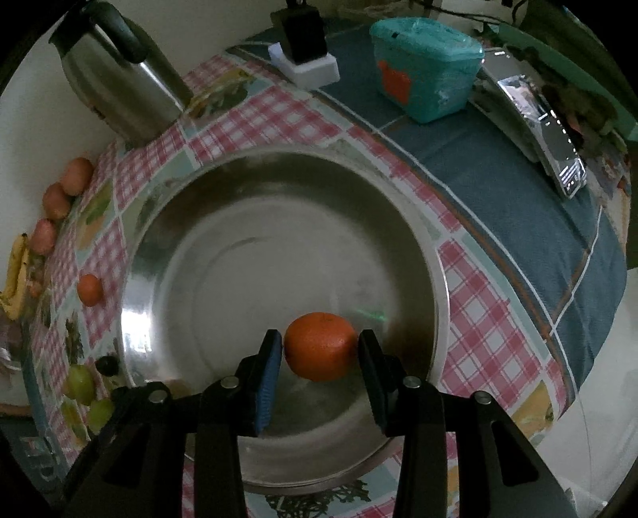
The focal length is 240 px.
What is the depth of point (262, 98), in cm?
21.5
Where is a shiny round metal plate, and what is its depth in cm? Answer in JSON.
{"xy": [273, 234], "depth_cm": 17.2}
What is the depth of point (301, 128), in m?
0.193
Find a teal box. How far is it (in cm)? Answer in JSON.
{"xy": [424, 89], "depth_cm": 13.7}
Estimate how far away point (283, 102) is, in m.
0.206
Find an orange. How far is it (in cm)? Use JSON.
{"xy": [319, 342], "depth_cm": 11.0}
